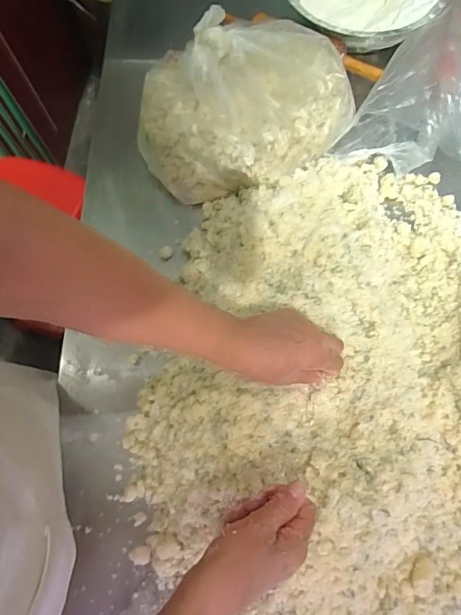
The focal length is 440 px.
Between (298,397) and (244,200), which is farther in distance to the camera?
(244,200)

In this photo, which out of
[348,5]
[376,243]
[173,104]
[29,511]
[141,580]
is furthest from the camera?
[348,5]

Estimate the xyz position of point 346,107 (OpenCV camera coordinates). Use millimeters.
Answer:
(172, -294, 639)

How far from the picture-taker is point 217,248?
0.622 m

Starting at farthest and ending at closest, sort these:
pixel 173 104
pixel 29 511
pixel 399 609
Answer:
pixel 173 104 → pixel 399 609 → pixel 29 511

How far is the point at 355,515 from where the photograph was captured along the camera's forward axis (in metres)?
0.424

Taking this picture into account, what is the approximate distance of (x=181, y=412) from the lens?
0.527 meters

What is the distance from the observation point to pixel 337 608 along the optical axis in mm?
422

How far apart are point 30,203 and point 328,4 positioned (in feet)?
2.578

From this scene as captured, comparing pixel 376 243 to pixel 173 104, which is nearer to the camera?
pixel 376 243

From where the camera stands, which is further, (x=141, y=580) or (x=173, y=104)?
(x=173, y=104)

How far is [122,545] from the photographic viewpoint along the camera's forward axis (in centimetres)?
51.8

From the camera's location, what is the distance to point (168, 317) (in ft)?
1.233

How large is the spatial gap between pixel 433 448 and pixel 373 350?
0.422 feet

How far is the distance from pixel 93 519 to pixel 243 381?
0.782 ft

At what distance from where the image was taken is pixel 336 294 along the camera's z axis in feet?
1.765

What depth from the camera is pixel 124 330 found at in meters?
0.369

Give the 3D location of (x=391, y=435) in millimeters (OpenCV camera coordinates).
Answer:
(182, 144, 478)

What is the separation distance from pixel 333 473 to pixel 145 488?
0.227m

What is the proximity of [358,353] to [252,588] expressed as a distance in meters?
0.280

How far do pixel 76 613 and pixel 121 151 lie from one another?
72.19 inches

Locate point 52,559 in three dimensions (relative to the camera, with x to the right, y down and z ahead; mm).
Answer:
(-151, 217, 398)

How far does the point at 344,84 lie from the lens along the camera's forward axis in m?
0.634
